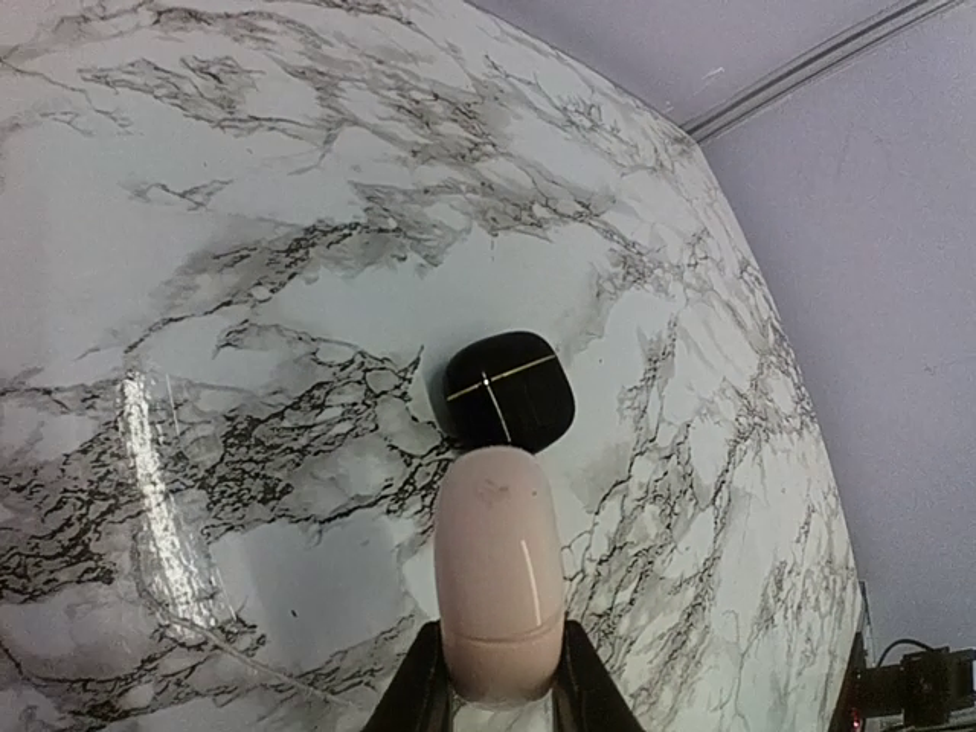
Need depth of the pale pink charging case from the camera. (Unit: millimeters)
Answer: Roughly 74 mm
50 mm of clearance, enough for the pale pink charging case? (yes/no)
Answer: Yes
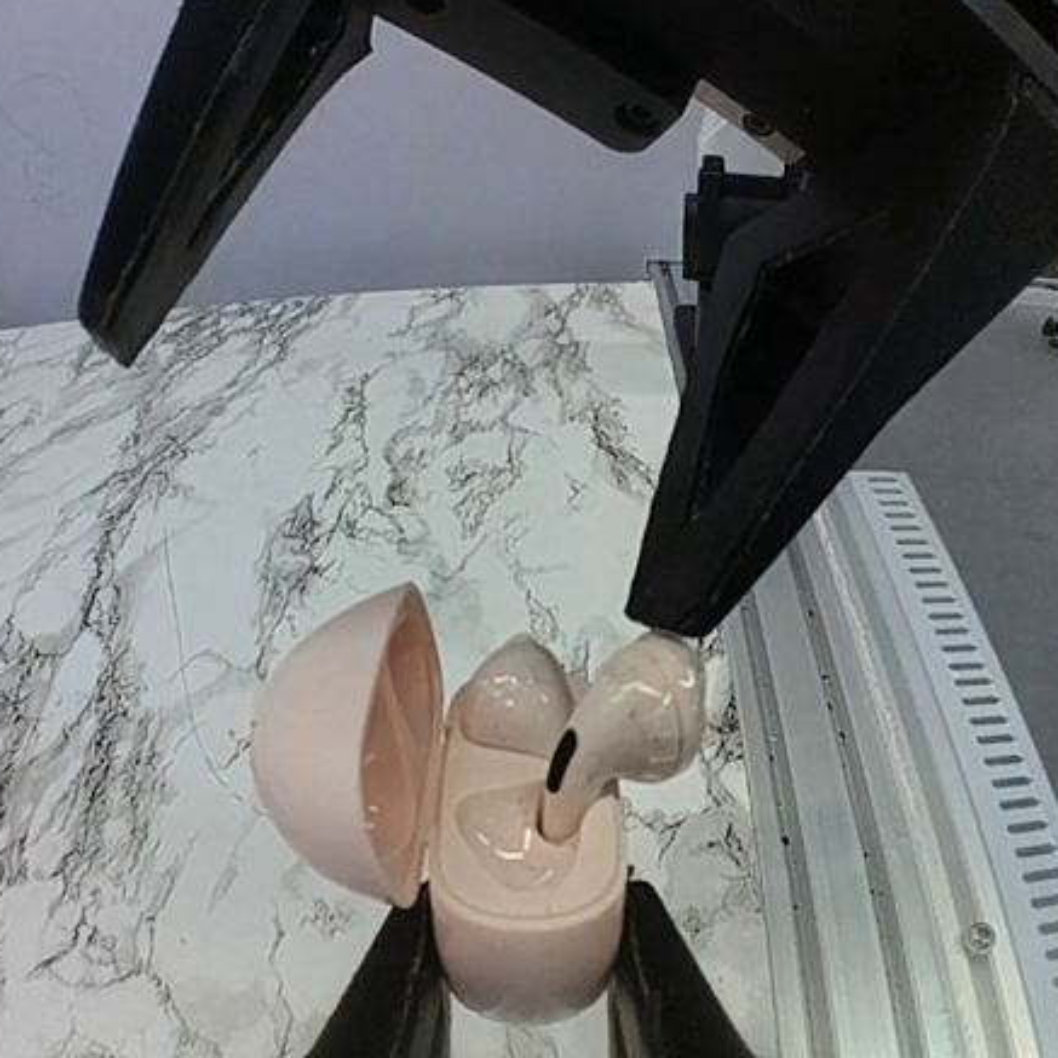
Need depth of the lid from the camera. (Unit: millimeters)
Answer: Roughly 75 mm
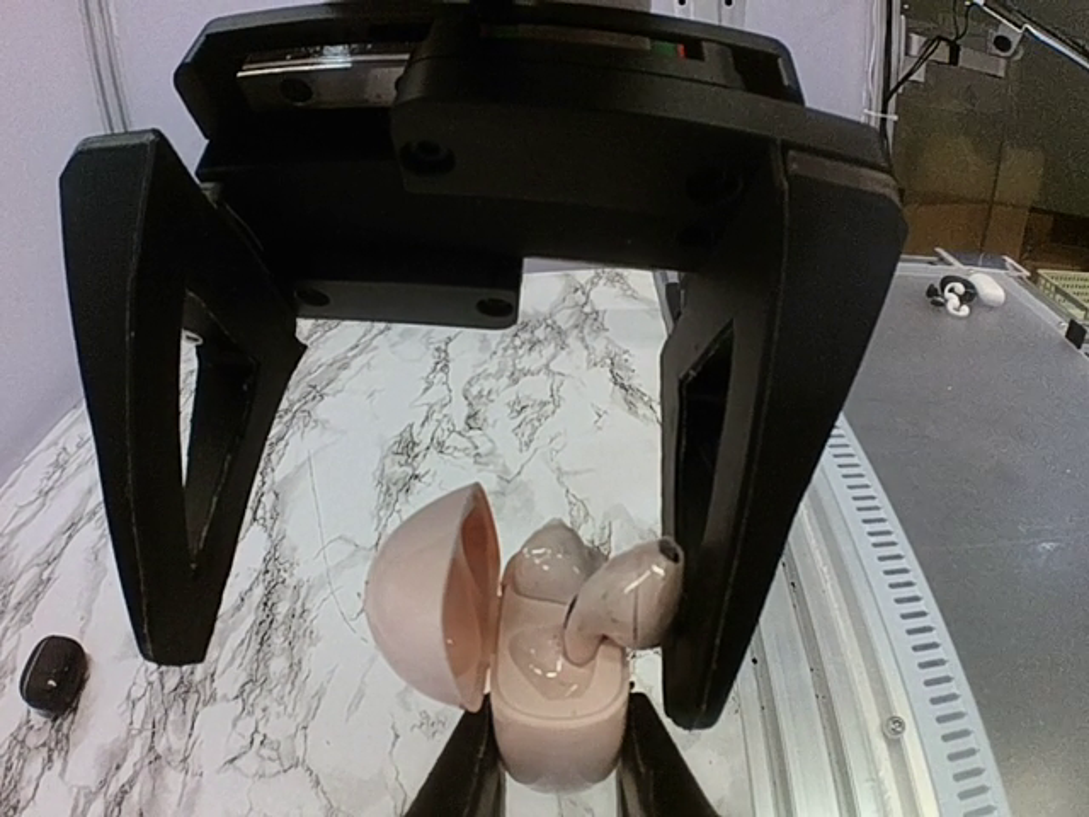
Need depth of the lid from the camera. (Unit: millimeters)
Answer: Roughly 74 mm
